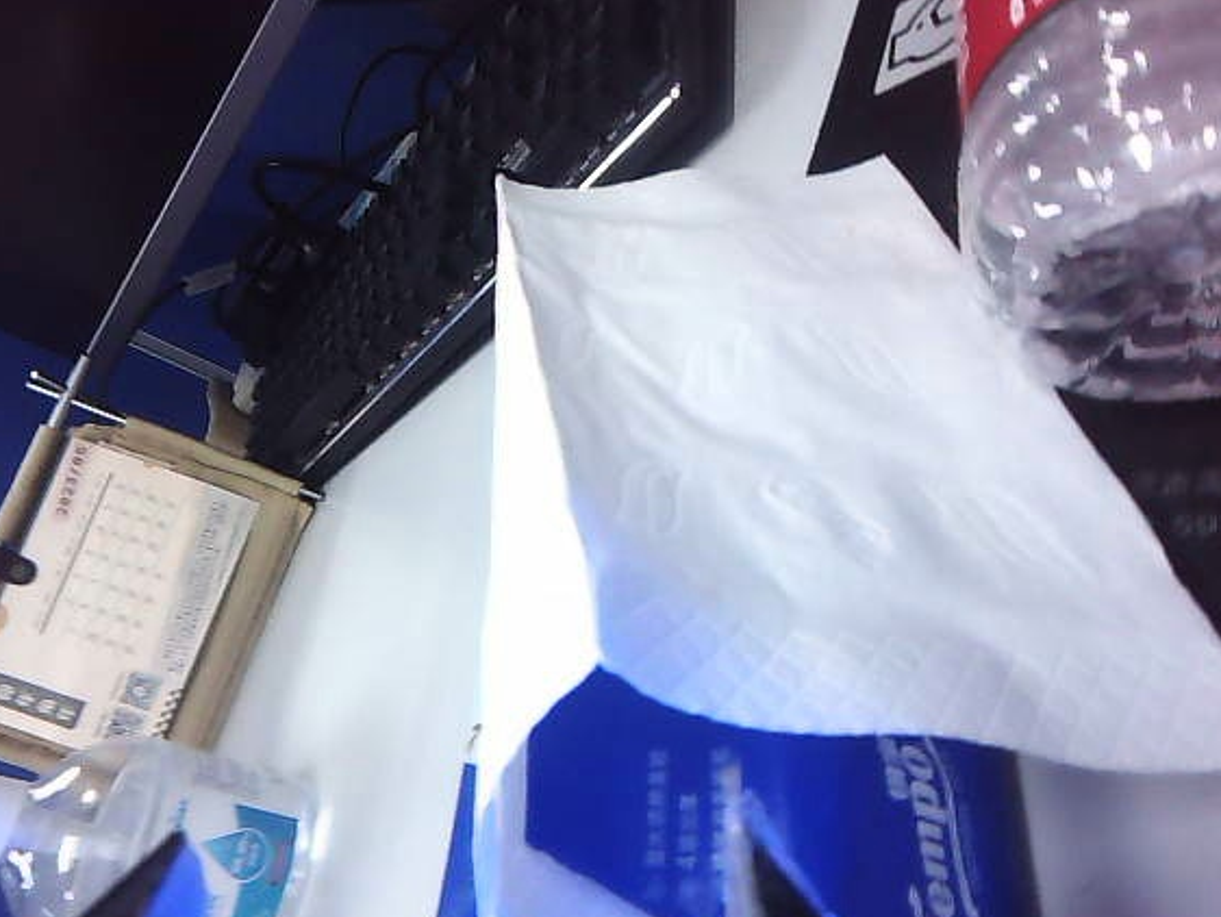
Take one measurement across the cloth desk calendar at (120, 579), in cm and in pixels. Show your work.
Real span ≈ 19.6 cm
Endpoints: (41, 766), (181, 436)
Span in the image = sqrt((181 - 41)^2 + (766 - 436)^2) = 358 px
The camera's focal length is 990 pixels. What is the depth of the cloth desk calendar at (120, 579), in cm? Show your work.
Depth = focal length * real span / span in the image = 990 * 19.6 / 358 = 54.2 cm
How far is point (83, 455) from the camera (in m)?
0.573
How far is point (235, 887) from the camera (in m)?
0.374
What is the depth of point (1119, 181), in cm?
14.1
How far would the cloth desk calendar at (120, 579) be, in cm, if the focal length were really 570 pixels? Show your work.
Depth = focal length * real span / span in the image = 570 * 19.6 / 358 = 31.2 cm
